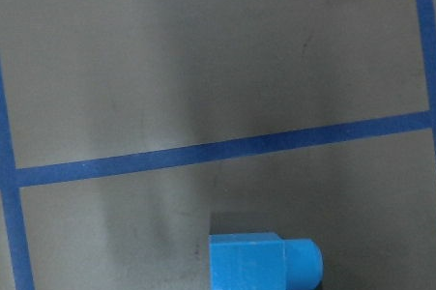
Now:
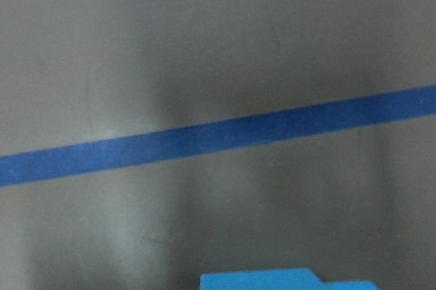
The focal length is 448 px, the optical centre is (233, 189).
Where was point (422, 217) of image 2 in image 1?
[347, 203]
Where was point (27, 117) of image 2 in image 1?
[105, 136]
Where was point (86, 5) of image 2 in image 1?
[143, 68]
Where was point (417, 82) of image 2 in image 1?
[345, 120]
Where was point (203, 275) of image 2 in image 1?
[210, 235]
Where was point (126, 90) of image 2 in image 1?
[166, 120]
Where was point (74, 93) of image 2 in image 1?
[134, 122]
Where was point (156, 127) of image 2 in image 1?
[184, 144]
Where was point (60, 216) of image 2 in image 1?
[123, 197]
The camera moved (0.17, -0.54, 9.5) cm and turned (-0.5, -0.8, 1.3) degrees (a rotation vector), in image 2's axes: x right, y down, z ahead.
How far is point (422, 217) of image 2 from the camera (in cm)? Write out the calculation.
Same point in image 1: (347, 203)
Lens distortion: small
Corrected for the turn = (347, 203) rotated by (0.5, 0.8, -1.3) degrees = (354, 196)
Shift in x = 354 − 422 = -68 px
Pixels from centre = 354 − 233 = 121 px
Depth = (focal length × move right − pixels from centre × move ahead) / shift = (448 × 0.17 − 121 × 9.5) / (-68) = (76.16 − 1149.5) / (-68) = -1073.34 / (-68) = 15.8 cm
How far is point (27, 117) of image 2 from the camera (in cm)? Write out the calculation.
Same point in image 1: (105, 136)
Lens distortion: small
Corrected for the turn = (105, 136) rotated by (0.5, 0.8, -1.3) degrees = (110, 135)
Shift in x = 110 − 27 = 83 px
Pixels from centre = 110 − 233 = -123 px
Depth = (focal length × move right − pixels from centre × move ahead) / shift = (448 × 0.17 − (-123) × 9.5) / 83 = (76.16 − (-1168.5)) / 83 = 1244.66 / 83 = 15.0 cm
